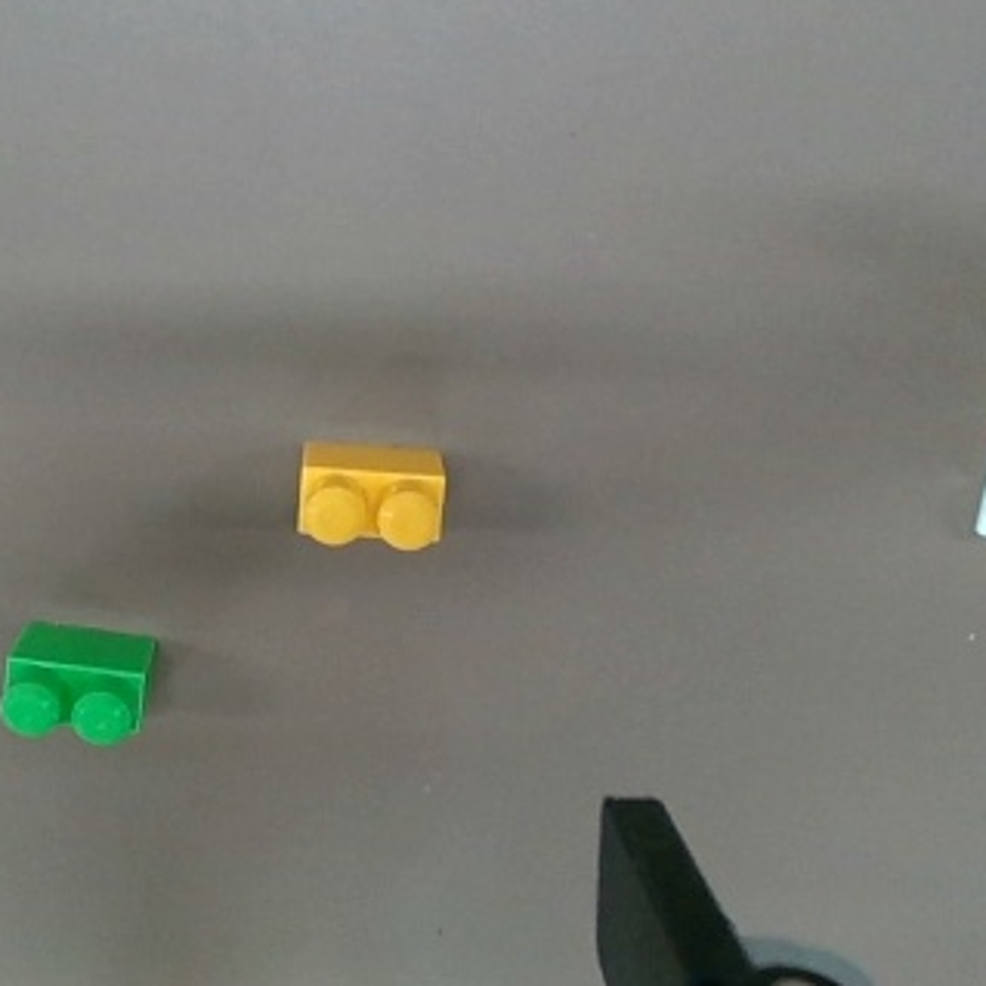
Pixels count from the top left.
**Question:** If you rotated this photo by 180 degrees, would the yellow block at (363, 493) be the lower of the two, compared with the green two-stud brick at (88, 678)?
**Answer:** yes

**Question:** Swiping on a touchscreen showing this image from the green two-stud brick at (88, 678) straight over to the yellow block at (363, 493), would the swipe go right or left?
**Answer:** right

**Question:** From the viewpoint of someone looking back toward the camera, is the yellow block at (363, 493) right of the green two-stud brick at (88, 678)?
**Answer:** no

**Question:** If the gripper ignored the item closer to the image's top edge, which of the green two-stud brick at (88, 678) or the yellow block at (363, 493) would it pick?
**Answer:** the green two-stud brick

